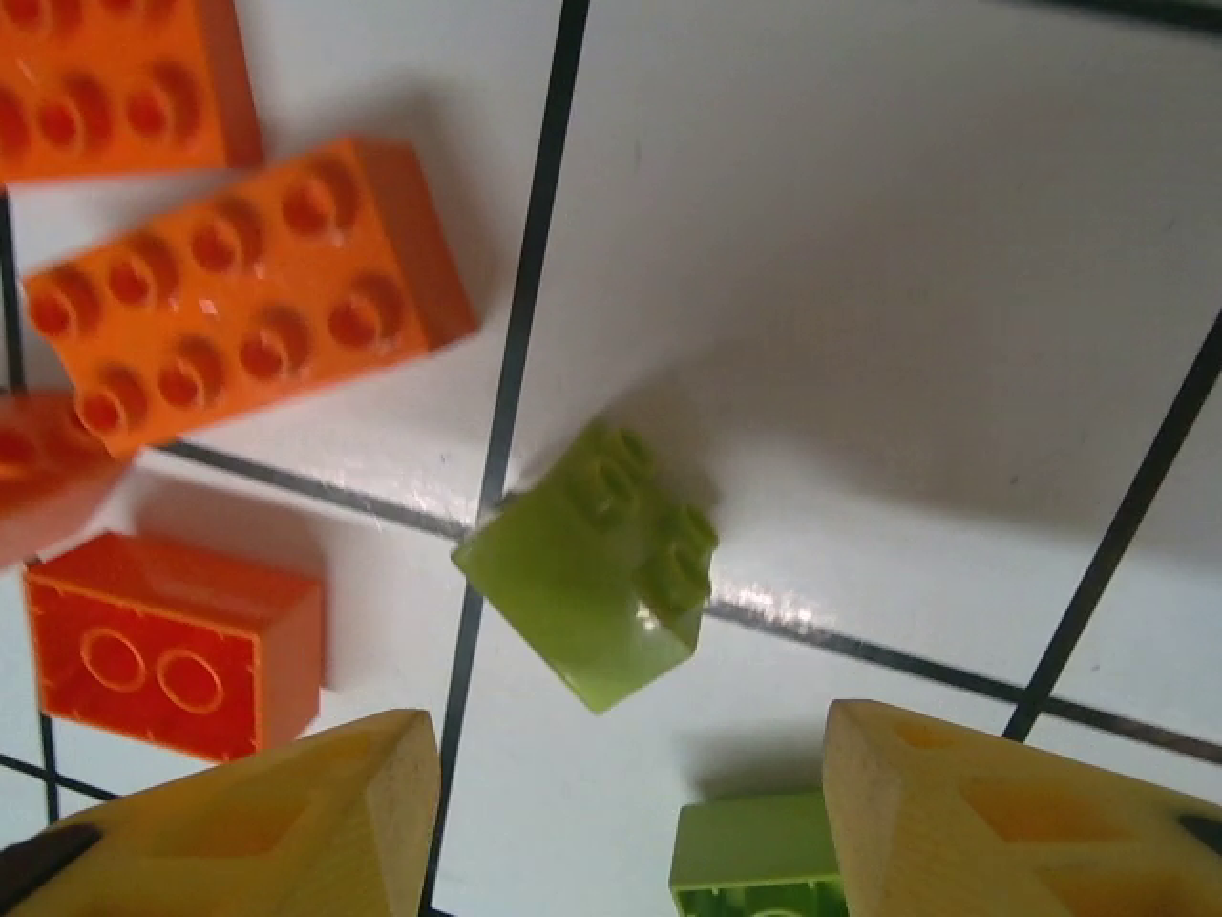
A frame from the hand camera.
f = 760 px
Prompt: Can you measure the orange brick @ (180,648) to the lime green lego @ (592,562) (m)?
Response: Estimated: 0.084 m.

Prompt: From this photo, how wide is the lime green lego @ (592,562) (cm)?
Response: Close to 3.1 cm.

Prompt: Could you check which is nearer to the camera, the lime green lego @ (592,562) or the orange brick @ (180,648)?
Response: It's the lime green lego.

